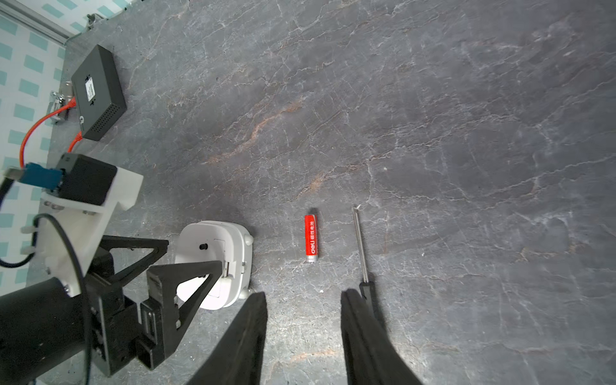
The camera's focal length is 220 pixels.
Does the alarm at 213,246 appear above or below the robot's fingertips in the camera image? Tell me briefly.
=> The alarm at 213,246 appears above the robot's fingertips in the camera image.
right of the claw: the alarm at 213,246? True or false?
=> false
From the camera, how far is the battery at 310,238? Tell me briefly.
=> Looks like 0.237 m.
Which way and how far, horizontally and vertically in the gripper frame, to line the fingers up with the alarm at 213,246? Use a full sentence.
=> The gripper should go 0.106 m to the left and 0.082 m down.
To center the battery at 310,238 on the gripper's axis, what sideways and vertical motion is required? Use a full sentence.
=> Move the gripper 0.006 m to the right and 0.066 m down.
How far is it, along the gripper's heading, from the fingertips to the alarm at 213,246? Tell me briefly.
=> 0.131 m or so.
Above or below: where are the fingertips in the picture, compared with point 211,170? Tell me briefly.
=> In the picture, the fingertips are below point 211,170.
